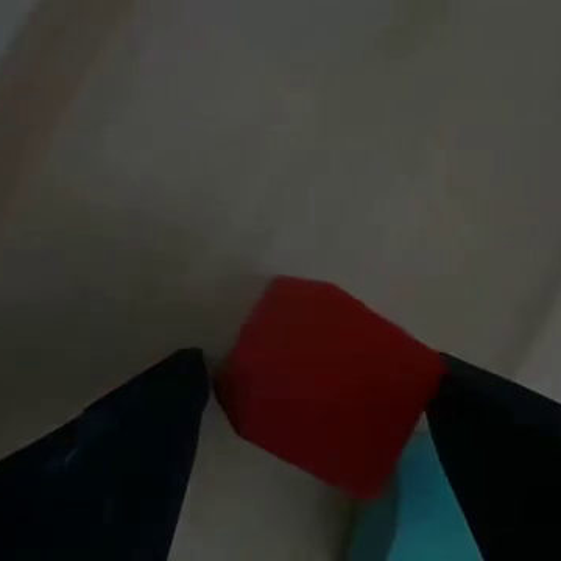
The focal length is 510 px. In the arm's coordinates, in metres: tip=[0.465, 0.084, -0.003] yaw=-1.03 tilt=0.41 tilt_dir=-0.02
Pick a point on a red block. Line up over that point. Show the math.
Red block: at (329, 379)
Where the gripper would land: (319, 371)
Gap right in the picture ≈ -0.005 m
Gap up in the picture ≈ 0.003 m
Picture right, in the arm's axes = (cos(yaw), sin(yaw)) = (cos(-1.03), sin(-1.03)) = (0.515, -0.857)
Picture up, in the arm's axes = (-sin(yaw), cos(yaw)) = (0.857, 0.515)
Move = gap right · picture right + gap up · picture up = -0.005 · (0.515, -0.857) + 0.003 · (0.857, 0.515) = (0.000, 0.006) m
New position = tip + move = (0.465, 0.084) + (0.000, 0.006) = (0.465, 0.090) m
Length of the move = √(0.000² + 0.006²) = 0.006 m
Already lined up (within 0.02 m)? 0.006 < 0.02, so yes
